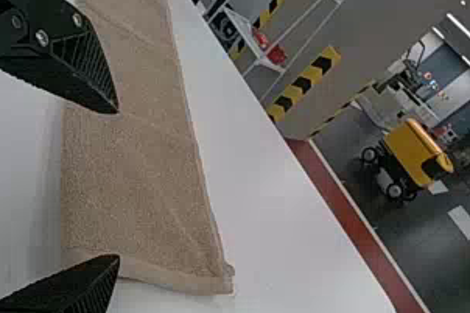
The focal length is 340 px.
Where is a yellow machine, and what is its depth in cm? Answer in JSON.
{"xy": [410, 161], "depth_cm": 378.8}
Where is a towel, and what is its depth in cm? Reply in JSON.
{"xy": [137, 214], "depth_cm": 31.3}
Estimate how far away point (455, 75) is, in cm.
1040.7
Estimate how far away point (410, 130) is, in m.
3.805
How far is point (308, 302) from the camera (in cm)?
41.1
